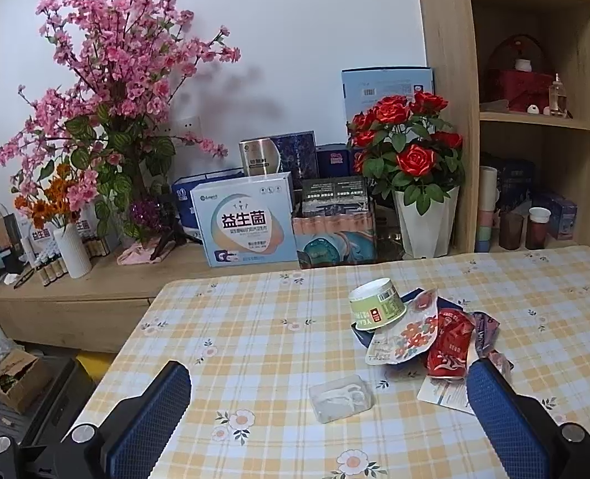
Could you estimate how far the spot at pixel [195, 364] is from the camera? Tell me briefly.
Roughly 0.558 m.
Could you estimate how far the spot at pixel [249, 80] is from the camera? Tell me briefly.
Roughly 1.021 m.
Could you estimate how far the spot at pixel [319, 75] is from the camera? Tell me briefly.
Roughly 0.989 m.
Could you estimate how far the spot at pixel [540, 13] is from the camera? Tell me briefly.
Roughly 0.696 m.
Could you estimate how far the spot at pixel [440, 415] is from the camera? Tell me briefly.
Roughly 0.385 m.
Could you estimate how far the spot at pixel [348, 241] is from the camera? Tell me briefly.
Roughly 0.810 m.
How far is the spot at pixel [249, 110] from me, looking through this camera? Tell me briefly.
The depth is 1.061 m.
